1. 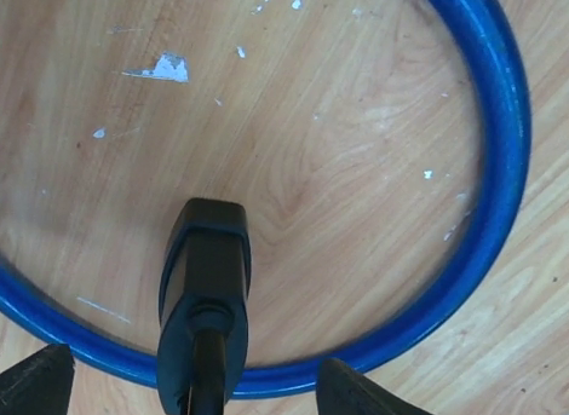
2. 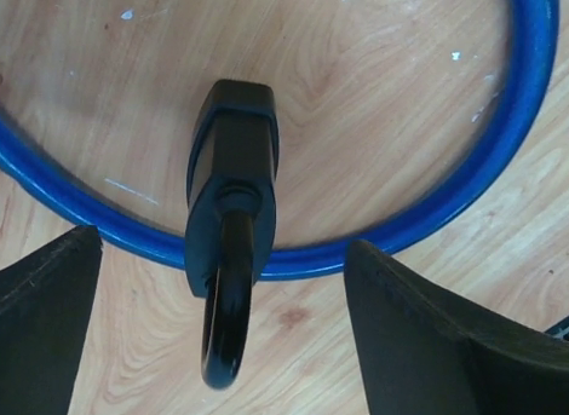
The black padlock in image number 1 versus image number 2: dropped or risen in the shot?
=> Dropped
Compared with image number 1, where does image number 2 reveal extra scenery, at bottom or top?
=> Bottom
